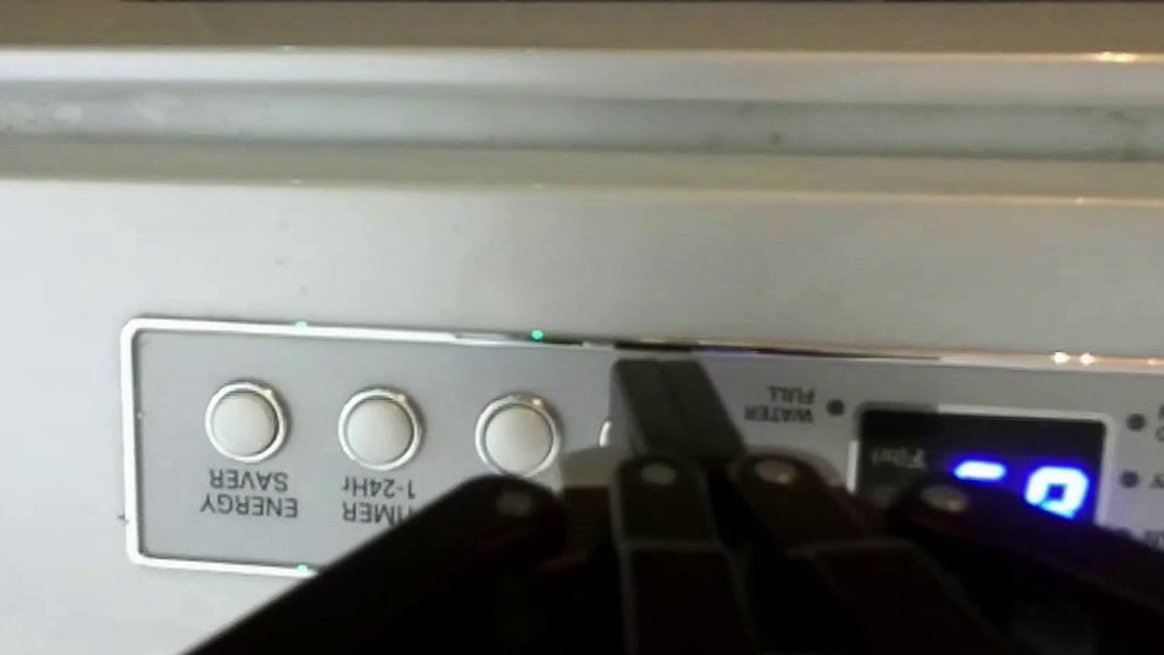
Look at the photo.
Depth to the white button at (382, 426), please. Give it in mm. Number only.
191
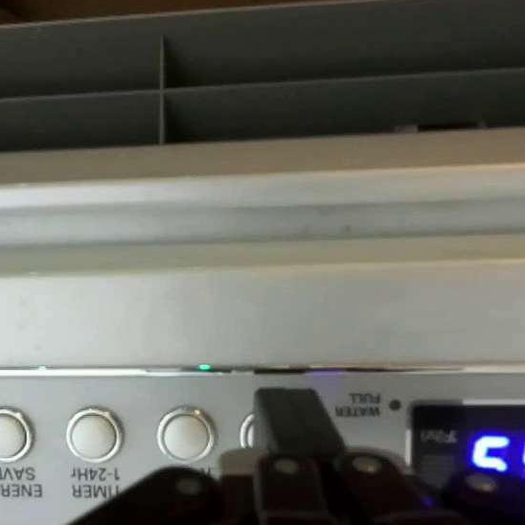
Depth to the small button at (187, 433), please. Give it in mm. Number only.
192
